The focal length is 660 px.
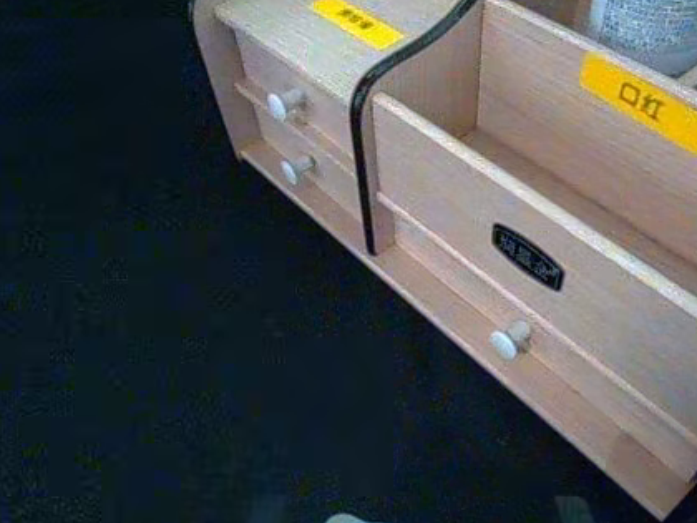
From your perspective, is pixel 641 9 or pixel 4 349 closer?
pixel 641 9

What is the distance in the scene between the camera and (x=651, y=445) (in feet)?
0.724

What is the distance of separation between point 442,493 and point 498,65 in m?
0.165

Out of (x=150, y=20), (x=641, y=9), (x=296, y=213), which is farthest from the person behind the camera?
(x=150, y=20)

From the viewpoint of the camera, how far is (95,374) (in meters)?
0.280

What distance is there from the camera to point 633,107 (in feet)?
0.706

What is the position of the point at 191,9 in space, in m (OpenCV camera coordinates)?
(-0.069, -0.111, 0.301)

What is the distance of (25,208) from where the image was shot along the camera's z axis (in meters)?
0.354

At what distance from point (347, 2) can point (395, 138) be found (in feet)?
0.298

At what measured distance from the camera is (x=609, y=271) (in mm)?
182

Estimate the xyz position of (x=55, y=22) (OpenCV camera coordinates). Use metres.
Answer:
(-0.203, -0.165, 0.479)

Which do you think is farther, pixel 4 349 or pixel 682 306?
pixel 4 349

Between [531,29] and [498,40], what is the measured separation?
0.019 meters

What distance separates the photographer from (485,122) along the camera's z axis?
0.927 ft

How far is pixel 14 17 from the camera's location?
0.488 meters

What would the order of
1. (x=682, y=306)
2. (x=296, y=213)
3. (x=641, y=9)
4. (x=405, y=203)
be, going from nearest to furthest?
(x=682, y=306) → (x=641, y=9) → (x=405, y=203) → (x=296, y=213)

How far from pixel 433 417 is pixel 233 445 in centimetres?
7.9

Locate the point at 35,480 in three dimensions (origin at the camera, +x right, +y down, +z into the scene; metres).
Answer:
(-0.119, 0.084, 0.251)

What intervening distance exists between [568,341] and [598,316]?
0.021 m

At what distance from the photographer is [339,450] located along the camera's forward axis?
0.805ft

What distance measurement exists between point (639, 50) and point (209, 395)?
0.206 metres

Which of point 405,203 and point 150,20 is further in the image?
point 150,20

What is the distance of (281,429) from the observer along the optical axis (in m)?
0.254
